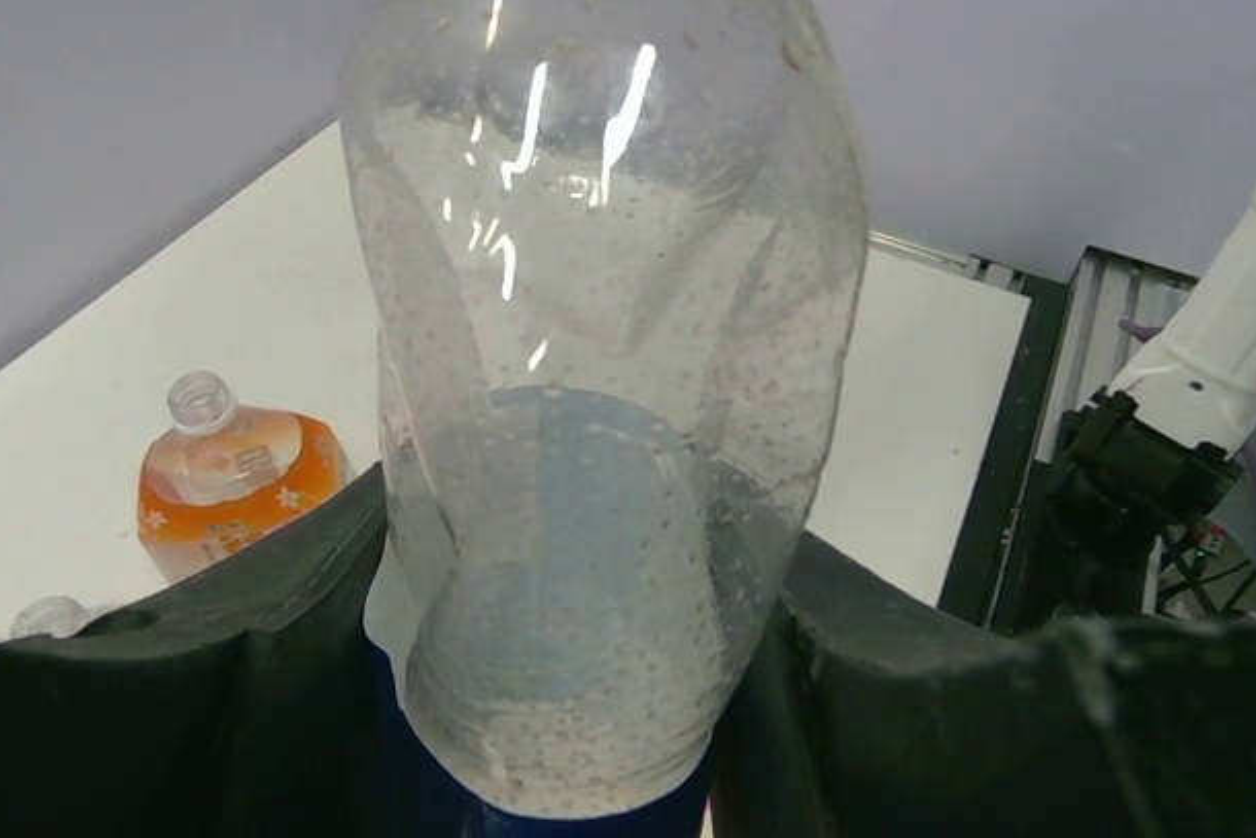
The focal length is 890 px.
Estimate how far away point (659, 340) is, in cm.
6.8
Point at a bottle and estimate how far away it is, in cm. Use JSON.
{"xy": [246, 466], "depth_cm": 44.9}
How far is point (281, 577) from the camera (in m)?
0.086
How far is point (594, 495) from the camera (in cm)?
6.8
